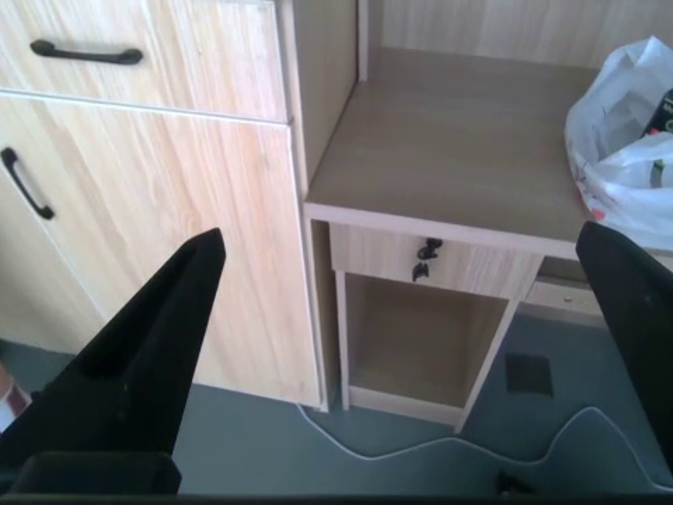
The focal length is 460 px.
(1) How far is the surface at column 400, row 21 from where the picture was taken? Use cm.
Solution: ~77.4 cm
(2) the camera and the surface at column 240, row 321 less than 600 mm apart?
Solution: no
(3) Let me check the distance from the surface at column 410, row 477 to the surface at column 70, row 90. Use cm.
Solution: ~87.8 cm
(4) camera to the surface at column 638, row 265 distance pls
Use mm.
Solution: ~100 mm
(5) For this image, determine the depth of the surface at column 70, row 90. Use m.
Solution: ~0.518 m
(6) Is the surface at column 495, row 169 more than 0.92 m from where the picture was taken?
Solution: no
